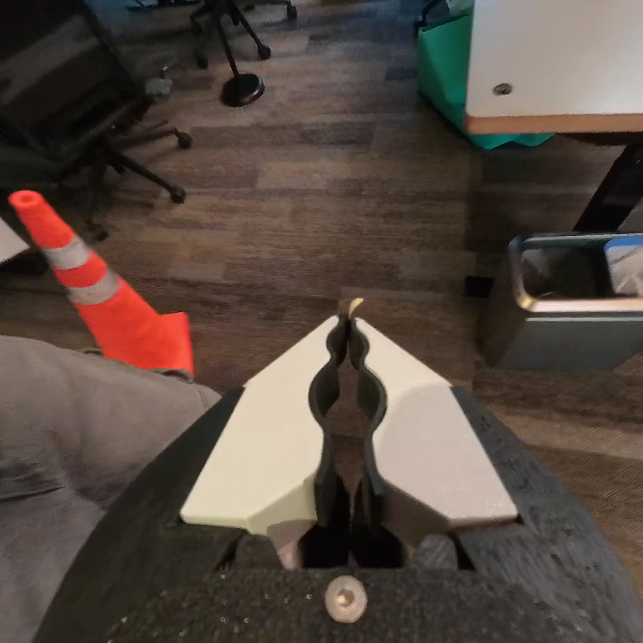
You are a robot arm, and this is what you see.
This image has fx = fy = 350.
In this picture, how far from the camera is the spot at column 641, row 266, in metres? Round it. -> Approximately 0.82 m.
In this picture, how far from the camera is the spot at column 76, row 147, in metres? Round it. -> Approximately 1.52 m.
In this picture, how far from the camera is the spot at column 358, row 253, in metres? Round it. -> Approximately 1.44 m.
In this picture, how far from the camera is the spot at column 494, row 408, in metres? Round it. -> Approximately 1.03 m.
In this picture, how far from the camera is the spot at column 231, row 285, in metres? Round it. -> Approximately 1.50 m.
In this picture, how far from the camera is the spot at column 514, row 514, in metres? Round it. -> Approximately 0.06 m.
